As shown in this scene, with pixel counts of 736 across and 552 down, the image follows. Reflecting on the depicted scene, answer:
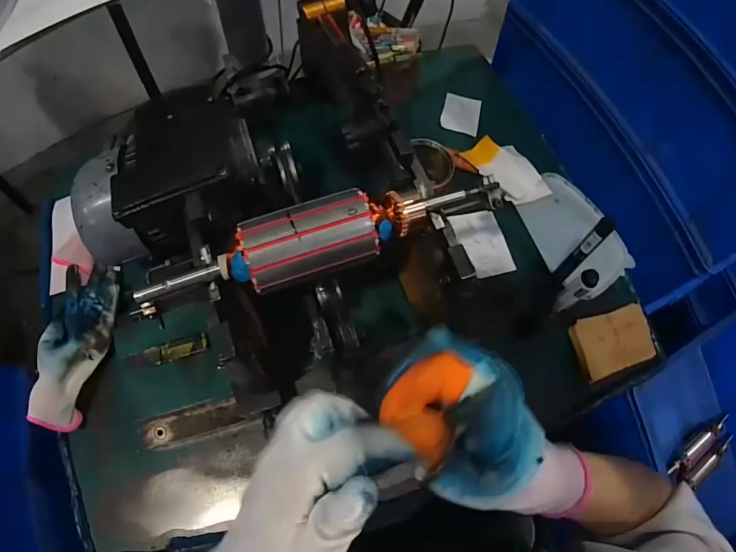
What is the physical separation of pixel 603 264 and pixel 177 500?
535 mm

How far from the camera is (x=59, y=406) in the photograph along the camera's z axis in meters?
0.365

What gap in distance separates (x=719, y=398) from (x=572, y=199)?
0.561 metres

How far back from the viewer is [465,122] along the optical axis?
0.554 m

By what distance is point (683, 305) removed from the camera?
89.6 cm

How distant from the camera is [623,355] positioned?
423 millimetres

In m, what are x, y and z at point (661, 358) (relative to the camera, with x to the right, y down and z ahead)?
(0.349, 0.098, 0.432)

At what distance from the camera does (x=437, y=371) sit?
0.186 m

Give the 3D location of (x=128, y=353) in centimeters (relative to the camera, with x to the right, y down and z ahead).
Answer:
(-24.4, 7.9, 39.6)

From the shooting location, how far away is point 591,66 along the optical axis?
1.460ft

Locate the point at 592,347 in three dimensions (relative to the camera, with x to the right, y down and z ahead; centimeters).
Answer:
(24.2, 7.7, 42.8)

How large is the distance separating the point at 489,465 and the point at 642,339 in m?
0.353

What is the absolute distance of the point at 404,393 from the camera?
7.29 inches

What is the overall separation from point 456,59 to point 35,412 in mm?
734

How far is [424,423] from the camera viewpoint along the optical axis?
0.186 m

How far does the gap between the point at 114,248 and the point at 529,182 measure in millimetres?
460

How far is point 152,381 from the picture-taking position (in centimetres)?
39.3

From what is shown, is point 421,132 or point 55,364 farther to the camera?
point 421,132

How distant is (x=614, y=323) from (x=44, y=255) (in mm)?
706
